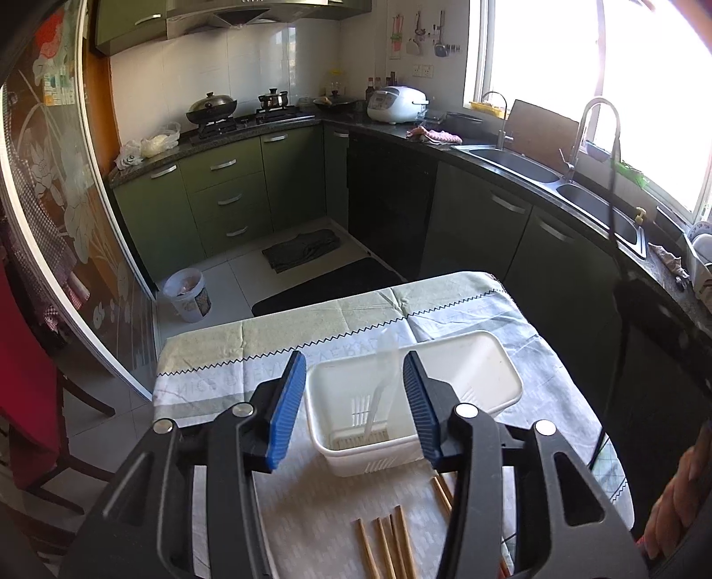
the bin at pixel [185, 294] depth value = 1195 mm
the sink at pixel [525, 165] compared to pixel [392, 64], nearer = the sink at pixel [525, 165]
the white plastic utensil basket at pixel [499, 370] distance from viewpoint = 179 mm
